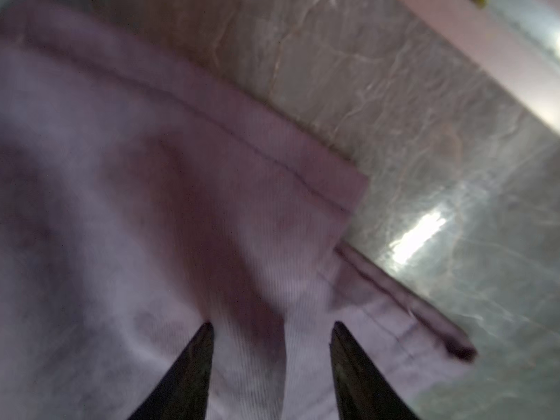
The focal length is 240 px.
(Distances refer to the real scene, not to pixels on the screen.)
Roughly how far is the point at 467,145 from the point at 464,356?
8.3cm

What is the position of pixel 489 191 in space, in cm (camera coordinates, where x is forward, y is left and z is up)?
(8.4, -7.1, 0.6)

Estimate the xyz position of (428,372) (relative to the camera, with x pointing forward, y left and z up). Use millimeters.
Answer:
(108, -65, -66)

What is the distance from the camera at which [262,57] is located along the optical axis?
3.22 inches

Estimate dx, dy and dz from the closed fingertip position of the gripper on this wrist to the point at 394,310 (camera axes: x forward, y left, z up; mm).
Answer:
(3, -50, 11)

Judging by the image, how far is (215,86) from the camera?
3.38 inches

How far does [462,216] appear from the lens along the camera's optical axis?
0.088 meters

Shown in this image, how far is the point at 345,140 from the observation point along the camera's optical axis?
3.38 inches

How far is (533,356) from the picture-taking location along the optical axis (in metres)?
0.100

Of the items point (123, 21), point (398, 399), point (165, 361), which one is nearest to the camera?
point (398, 399)

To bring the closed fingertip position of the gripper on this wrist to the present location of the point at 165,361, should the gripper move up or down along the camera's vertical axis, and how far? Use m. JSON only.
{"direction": "down", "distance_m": 0.018}

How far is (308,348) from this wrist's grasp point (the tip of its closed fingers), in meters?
0.023

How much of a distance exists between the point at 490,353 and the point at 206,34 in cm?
16.1

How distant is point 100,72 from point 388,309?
0.140m

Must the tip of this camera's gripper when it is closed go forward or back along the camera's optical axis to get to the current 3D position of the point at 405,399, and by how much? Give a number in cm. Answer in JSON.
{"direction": "forward", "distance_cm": 2.0}

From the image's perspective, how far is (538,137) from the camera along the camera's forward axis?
0.252ft

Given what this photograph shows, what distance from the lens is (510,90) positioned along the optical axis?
0.242ft

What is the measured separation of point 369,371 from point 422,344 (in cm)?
4.5

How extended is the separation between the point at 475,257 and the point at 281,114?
8.7 centimetres

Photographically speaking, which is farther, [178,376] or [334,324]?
[334,324]

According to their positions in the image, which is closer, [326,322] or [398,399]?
[398,399]

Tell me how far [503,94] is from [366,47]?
0.142ft

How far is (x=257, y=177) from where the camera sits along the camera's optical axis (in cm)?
9.0

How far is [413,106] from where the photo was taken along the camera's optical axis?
0.079 meters

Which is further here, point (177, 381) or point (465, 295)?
point (465, 295)

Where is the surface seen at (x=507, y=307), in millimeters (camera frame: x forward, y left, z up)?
(95, -87, -35)

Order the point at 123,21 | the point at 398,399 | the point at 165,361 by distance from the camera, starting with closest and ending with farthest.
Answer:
1. the point at 398,399
2. the point at 123,21
3. the point at 165,361
